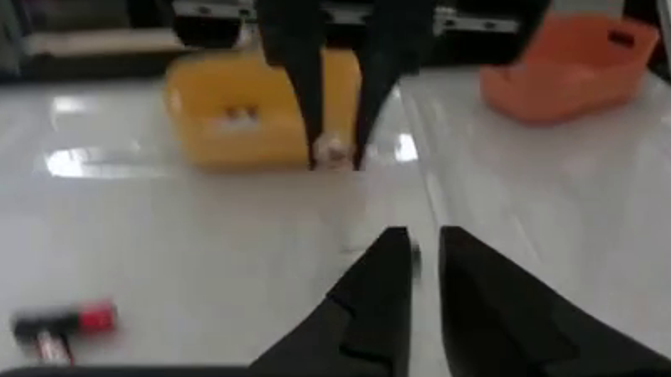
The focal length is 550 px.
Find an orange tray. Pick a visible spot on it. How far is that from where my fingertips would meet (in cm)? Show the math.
Where the fingertips would meet: at (419, 250), depth: about 11.0 cm
Orange tray: at (551, 84), depth: about 45.0 cm
Forward = object depth - fingertip depth = 45.0 - 11.0 = 34.0 cm
Right of the fingertips: about 14.1 cm
Down from the fingertips: about -7.8 cm
Distance = sqrt(forward^2 + right^2 + down^2) = sqrt(34.0^2 + 14.1^2 + (-7.8)^2) = 37.6 cm
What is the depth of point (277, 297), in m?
0.307
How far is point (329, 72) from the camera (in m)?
0.442
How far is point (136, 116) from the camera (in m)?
0.518
